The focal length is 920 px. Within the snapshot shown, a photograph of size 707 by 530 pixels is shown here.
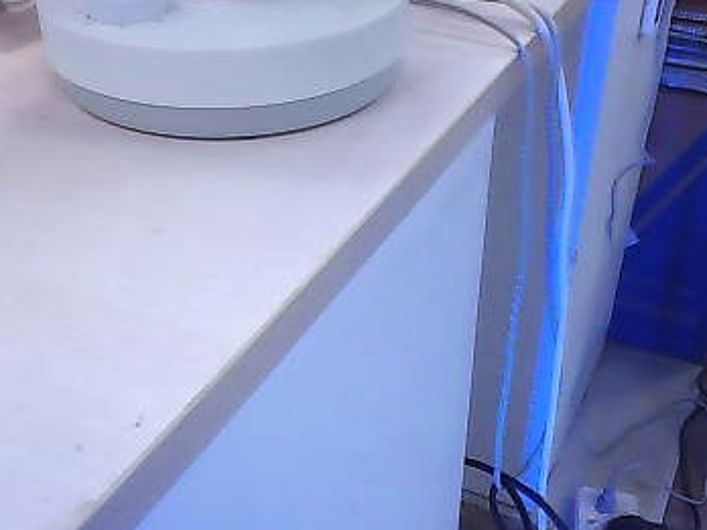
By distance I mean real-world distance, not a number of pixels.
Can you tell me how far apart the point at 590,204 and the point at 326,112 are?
0.64 m

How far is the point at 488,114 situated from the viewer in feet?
1.80

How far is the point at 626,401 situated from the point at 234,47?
117.1 centimetres

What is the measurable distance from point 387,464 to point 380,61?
0.24m

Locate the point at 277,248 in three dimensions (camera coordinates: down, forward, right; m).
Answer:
(-0.007, 0.393, -0.032)

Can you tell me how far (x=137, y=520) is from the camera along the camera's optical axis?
11.45 inches

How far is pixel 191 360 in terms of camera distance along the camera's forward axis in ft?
1.08

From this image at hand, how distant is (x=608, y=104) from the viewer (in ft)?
3.25

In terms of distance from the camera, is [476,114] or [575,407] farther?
[575,407]

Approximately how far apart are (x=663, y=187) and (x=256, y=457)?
117.9 centimetres

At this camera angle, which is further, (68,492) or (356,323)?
(356,323)

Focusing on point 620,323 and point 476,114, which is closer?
point 476,114

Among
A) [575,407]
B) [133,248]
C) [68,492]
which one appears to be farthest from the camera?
[575,407]

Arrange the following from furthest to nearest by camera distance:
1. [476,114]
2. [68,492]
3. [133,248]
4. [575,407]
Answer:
[575,407], [476,114], [133,248], [68,492]

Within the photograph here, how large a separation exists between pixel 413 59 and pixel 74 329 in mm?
301

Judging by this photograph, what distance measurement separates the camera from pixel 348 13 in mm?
486

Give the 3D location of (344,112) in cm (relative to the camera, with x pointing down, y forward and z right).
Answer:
(-8.0, 49.4, -0.5)

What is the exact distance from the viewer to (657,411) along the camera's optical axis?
56.87 inches

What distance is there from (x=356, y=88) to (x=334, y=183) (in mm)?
75

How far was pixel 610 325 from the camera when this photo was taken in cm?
158.2

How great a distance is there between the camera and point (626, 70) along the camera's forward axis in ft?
3.42

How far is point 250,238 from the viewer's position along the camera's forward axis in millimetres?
399

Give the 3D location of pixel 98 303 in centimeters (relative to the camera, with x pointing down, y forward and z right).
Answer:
(1.5, 35.9, -9.9)
